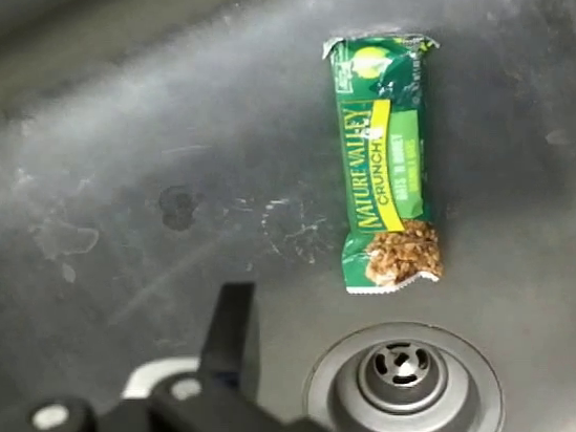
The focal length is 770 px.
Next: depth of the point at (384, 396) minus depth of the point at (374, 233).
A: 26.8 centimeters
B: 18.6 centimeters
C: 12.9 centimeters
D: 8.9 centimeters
D: 8.9 centimeters

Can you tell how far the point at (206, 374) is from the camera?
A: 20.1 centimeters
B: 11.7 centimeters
B: 11.7 centimeters

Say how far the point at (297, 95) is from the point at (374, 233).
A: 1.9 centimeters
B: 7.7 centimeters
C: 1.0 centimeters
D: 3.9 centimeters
B: 7.7 centimeters

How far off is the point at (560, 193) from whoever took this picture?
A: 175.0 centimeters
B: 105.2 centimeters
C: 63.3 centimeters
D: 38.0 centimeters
D: 38.0 centimeters

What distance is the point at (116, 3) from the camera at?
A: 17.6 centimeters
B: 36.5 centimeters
B: 36.5 centimeters

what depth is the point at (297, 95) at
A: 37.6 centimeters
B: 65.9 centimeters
A: 37.6 centimeters

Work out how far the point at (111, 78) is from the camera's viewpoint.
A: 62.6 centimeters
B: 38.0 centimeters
B: 38.0 centimeters

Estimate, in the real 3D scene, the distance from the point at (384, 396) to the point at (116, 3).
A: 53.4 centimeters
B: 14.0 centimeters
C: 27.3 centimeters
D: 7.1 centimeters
C: 27.3 centimeters

